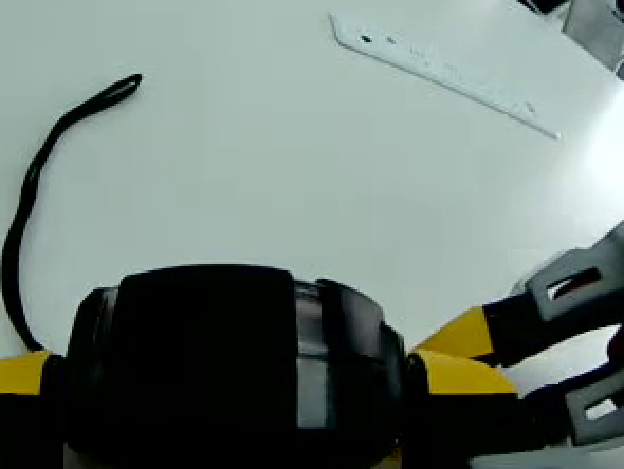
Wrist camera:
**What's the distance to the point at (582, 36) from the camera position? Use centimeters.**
117.0 centimeters

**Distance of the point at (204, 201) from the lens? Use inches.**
7.8 inches

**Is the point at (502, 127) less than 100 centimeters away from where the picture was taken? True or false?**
true

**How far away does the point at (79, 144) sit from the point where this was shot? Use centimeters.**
18.2 centimeters

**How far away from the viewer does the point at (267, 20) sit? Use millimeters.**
317 millimeters

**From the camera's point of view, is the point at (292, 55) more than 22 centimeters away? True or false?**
true

